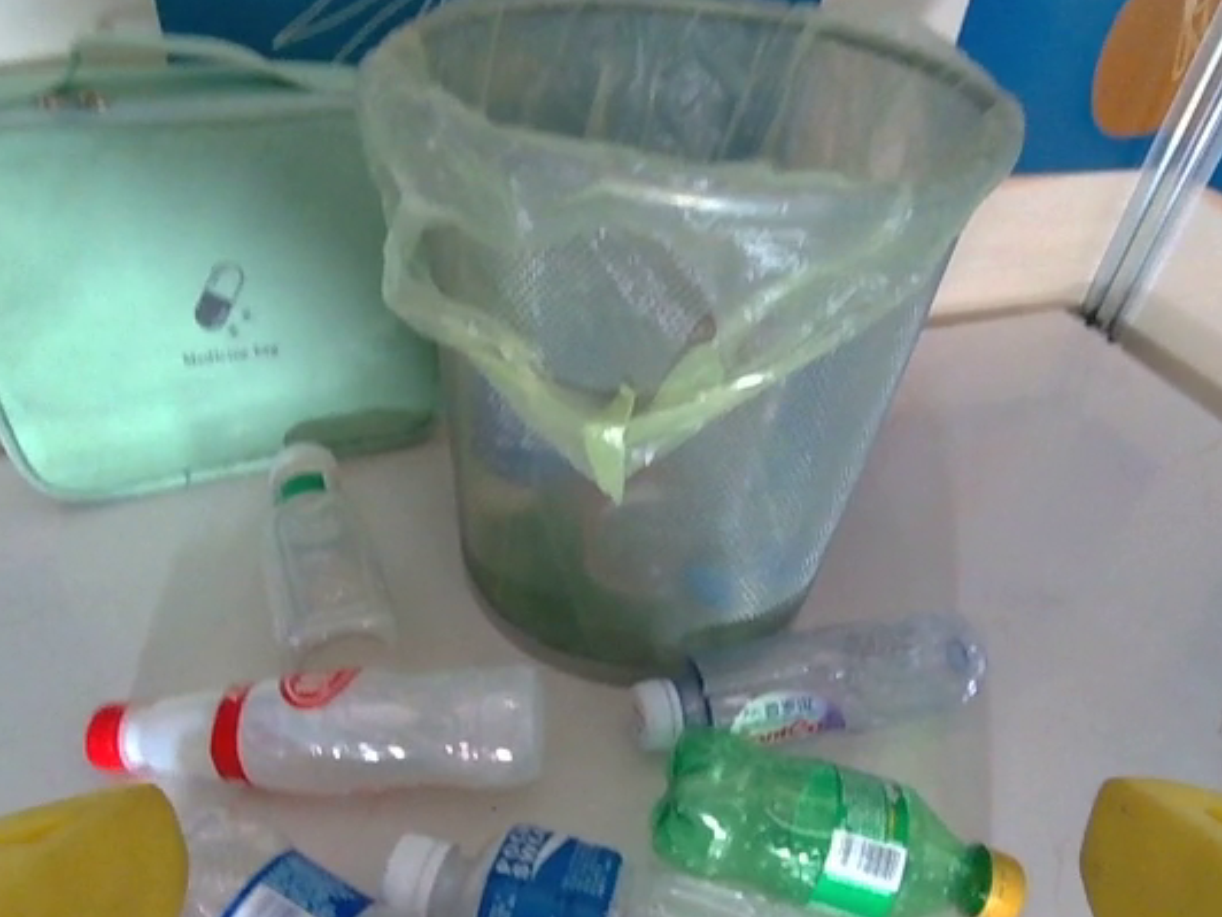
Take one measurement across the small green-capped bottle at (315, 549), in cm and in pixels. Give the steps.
Physical size ≈ 5.3 cm
Edge pixels: (266, 560), (369, 537)
Size in the image = √((369 - 266)² + (560 - 537)²) = 106 px
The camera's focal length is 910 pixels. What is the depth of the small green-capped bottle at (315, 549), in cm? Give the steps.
Distance from the camera = focal length · physical size / size in the image = 910 · 5.3 / 106 = 45.5 cm
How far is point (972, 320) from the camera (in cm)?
86.5
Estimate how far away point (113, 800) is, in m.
0.086
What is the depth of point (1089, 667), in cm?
52.1
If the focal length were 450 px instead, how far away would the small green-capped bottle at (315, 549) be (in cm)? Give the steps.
Distance from the camera = focal length · physical size / size in the image = 450 · 5.3 / 106 = 22.5 cm
